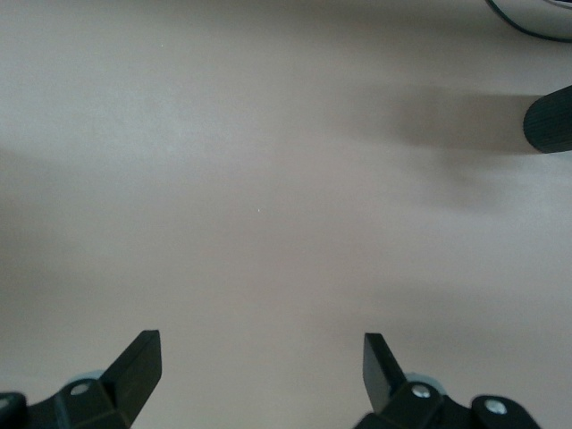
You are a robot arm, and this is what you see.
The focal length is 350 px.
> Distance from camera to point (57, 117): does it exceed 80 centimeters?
No
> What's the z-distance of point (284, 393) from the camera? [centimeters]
61.3
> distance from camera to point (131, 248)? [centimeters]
60.2
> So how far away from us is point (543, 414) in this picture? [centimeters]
60.2
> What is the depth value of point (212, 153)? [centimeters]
58.7
